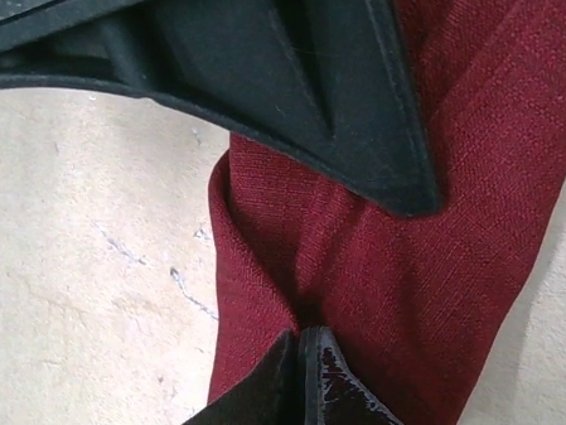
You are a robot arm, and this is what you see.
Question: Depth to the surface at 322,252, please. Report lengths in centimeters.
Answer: Approximately 16.7 cm.

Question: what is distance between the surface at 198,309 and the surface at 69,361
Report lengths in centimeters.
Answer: Straight line: 7.6 cm.

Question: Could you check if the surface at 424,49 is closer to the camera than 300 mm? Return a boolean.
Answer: True

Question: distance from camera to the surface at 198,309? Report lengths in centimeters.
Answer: Estimated at 20.9 cm.

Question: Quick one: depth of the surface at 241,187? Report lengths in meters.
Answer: Roughly 0.179 m from the viewpoint.

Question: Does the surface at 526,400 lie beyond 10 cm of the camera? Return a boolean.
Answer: True

